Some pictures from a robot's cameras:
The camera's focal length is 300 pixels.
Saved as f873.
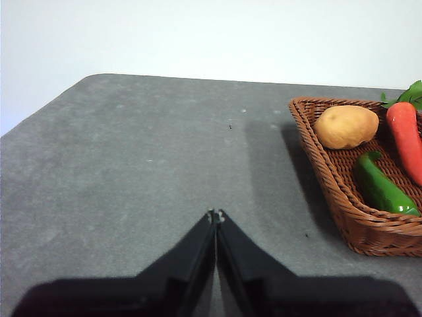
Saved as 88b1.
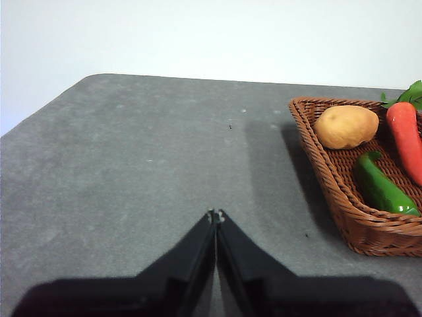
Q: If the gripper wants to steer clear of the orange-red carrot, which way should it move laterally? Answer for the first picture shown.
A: left
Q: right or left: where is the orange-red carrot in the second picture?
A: right
